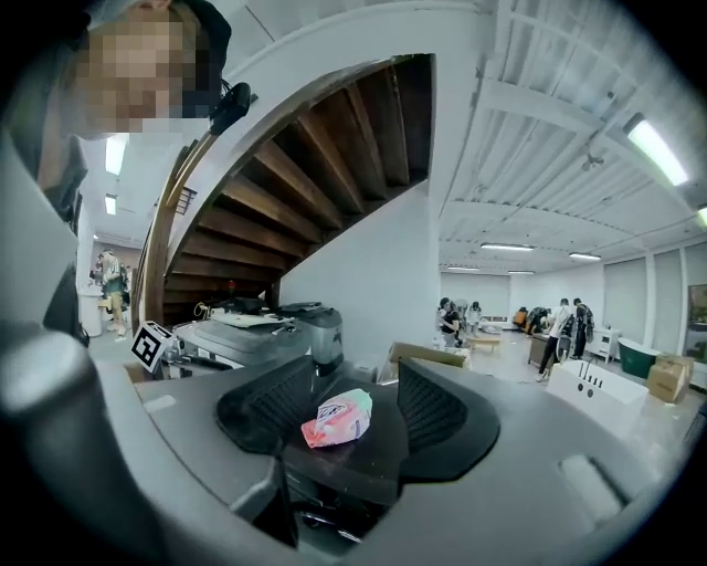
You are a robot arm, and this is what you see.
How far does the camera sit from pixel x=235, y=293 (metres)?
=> 1.72 meters
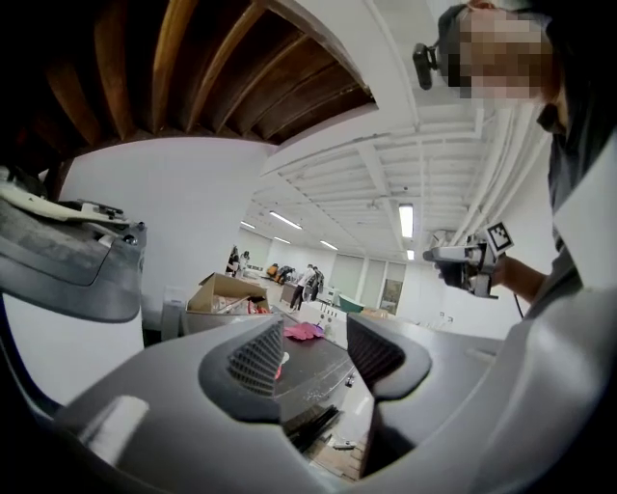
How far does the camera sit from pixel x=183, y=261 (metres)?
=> 1.05 meters
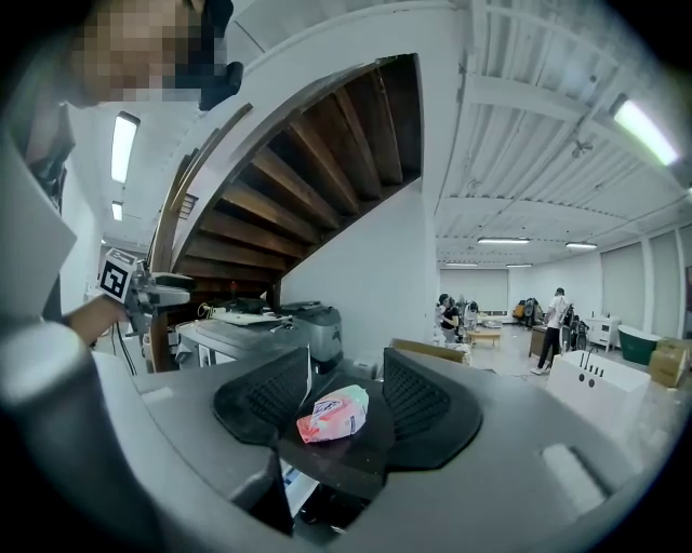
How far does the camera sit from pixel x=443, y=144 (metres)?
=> 0.92 meters
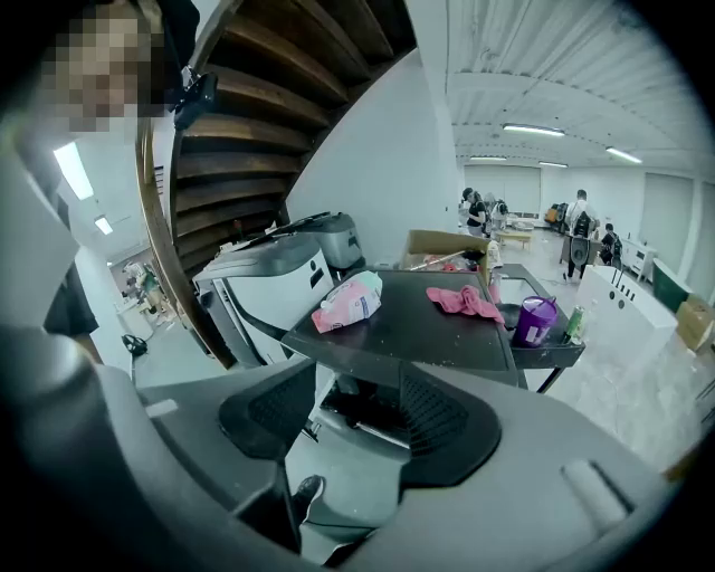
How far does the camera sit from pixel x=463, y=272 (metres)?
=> 0.64 meters
